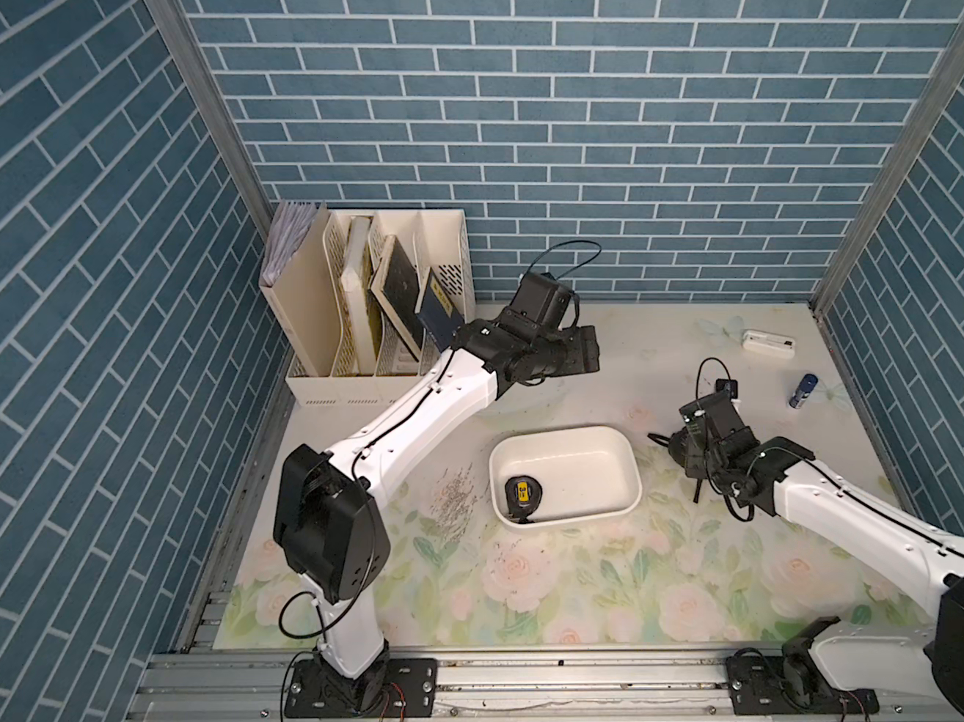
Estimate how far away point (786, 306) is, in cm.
125.3
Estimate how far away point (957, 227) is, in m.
0.867
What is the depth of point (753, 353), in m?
1.140
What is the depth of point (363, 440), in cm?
49.2
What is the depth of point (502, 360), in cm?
57.3
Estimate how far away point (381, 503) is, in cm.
48.7
